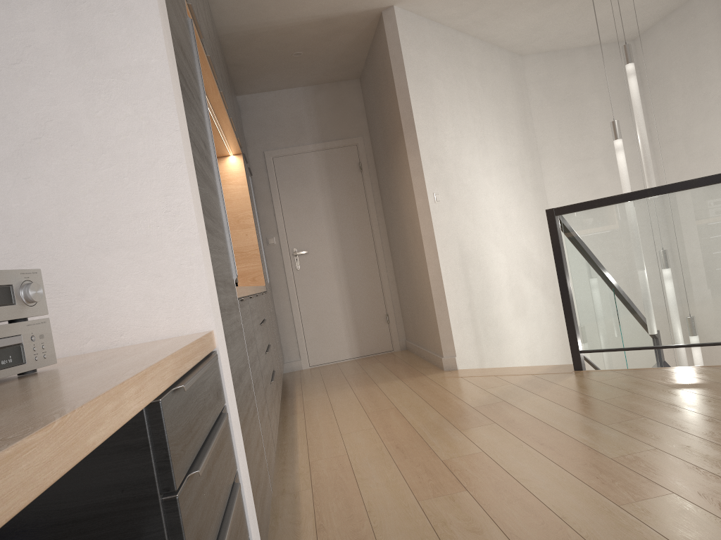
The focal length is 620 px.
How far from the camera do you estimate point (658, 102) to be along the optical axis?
245 inches

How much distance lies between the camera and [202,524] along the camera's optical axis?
3.08 ft

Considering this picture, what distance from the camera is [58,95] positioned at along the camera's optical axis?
1407 mm

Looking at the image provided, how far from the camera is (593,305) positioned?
3720 millimetres

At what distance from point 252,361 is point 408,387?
2.09 meters

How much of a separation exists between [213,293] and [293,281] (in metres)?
4.50

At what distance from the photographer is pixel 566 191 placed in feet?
20.8

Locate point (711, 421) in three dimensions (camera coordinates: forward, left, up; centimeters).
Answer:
(246, -138, -60)

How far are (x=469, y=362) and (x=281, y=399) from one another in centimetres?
142

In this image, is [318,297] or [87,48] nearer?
[87,48]

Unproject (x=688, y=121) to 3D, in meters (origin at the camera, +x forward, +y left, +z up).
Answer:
(5.84, -3.07, 1.39)

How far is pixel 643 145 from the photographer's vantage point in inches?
174

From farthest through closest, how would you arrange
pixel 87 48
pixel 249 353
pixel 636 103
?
pixel 636 103 → pixel 249 353 → pixel 87 48

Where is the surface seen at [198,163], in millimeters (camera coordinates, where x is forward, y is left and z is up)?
(1723, 446, 294)

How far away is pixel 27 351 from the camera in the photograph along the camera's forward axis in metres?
1.02

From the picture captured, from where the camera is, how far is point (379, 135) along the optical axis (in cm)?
558

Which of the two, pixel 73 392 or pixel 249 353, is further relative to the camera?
pixel 249 353

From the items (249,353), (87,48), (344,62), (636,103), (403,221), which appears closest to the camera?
(87,48)

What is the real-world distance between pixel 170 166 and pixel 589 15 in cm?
514

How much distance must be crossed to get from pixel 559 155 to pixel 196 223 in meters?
5.56

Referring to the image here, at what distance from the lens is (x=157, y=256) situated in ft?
4.67

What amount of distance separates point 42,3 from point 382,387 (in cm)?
342
